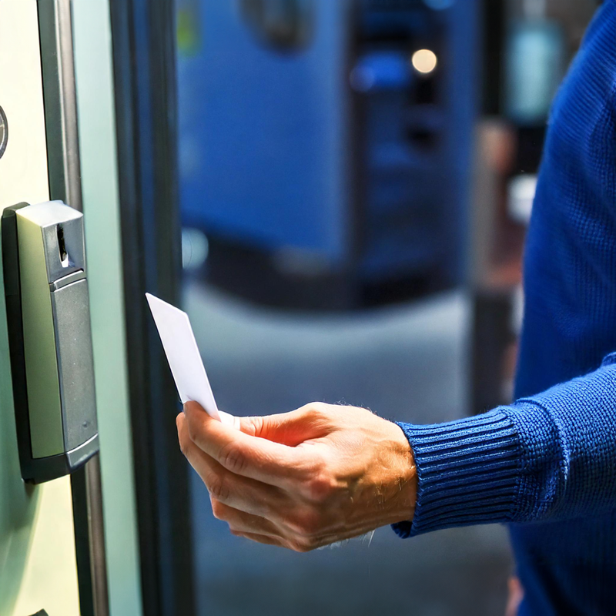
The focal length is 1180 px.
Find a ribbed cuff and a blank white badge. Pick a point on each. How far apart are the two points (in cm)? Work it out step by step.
Ribbed cuff: pixel (463, 472), depth ≈ 74.2 cm
Blank white badge: pixel (184, 356), depth ≈ 67.9 cm
Gap across the image ≈ 18.5 cm
Depth gap = 74.2 − 67.9 = 6.3 cm
Straight-line distance = √(gap across the image² + depth gap²) = √(18.5² + 6.3²) = 19.5 cm
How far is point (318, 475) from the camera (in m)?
0.684
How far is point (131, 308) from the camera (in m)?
0.910
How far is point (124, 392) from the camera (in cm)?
92.1
